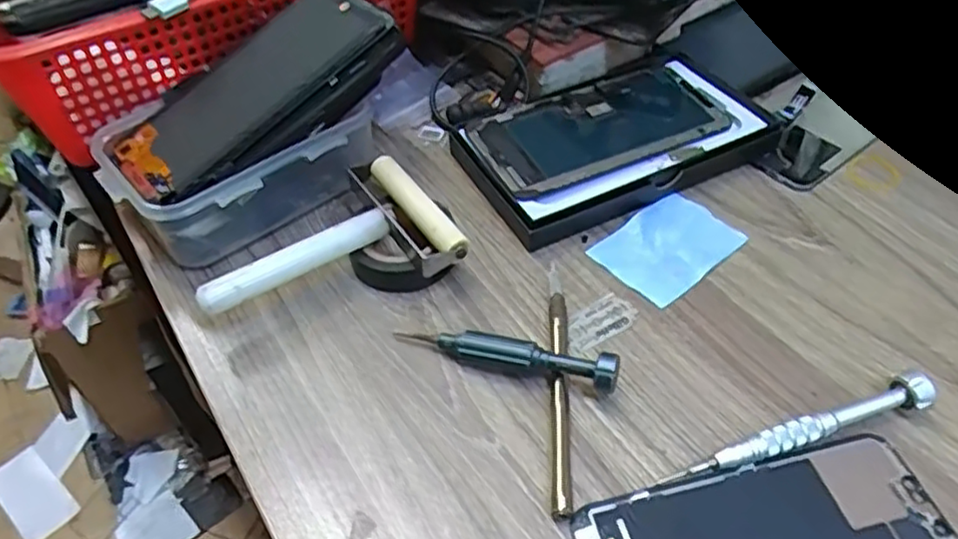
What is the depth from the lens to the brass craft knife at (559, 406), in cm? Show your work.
Edges: (554, 264), (559, 520)
Physical size parallel to the image plane: about 11.7 cm
Apparent size = sqrt((559 - 554)^2 + (520 - 264)^2) = 256 px
Focal length: about 690 px
Distance = focal length * physical size / apparent size = 690 * 11.7 / 256 = 31.5 cm
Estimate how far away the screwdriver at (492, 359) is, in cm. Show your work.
Edges: (396, 336), (619, 373)
Physical size parallel to the image plane: about 10.4 cm
Apparent size = sqrt((619 - 396)^2 + (373 - 336)^2) = 226 px
Distance = focal length * physical size / apparent size = 690 * 10.4 / 226 = 31.8 cm
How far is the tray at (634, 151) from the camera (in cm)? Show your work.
Edges: (486, 199), (746, 98)
Physical size parallel to the image plane: about 17.0 cm
Apparent size = sqrt((746 - 486)^2 + (199 - 98)^2) = 279 px
Distance = focal length * physical size / apparent size = 690 * 17.0 / 279 = 42.0 cm
